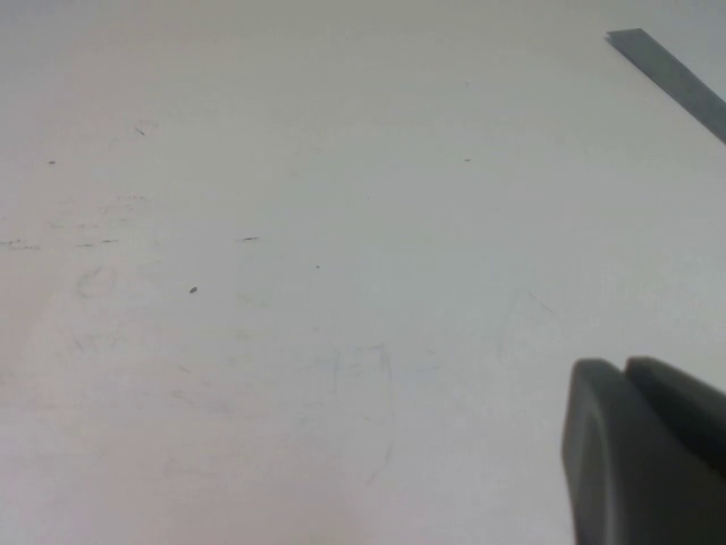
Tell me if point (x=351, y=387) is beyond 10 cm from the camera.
Yep.
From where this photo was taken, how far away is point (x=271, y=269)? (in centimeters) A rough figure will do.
~35 cm.
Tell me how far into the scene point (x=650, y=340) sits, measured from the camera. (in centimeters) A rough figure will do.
~31 cm.
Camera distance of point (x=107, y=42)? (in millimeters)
~565 mm.
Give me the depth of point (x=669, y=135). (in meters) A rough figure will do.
~0.43 m.
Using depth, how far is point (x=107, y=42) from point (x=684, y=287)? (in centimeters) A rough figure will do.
~47 cm.
